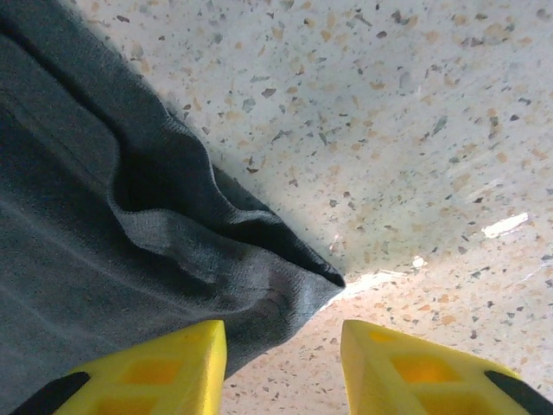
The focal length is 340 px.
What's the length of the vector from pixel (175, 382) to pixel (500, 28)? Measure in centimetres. around 10.0 centimetres
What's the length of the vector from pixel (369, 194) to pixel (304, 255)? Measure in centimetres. around 2.6 centimetres
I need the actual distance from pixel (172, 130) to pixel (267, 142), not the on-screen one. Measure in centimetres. around 2.7 centimetres
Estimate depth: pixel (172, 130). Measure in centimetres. around 9.4 centimetres
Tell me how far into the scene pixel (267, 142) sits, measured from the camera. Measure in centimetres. around 9.5 centimetres
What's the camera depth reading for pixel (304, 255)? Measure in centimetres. around 10.0 centimetres
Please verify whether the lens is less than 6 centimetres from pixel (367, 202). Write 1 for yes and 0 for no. 0
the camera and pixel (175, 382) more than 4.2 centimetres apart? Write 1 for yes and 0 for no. 1
